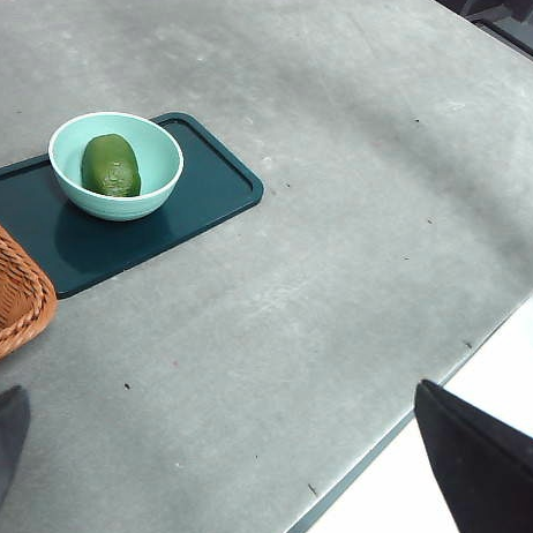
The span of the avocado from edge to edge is 5.1 cm.
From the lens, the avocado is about 48.0 cm away.
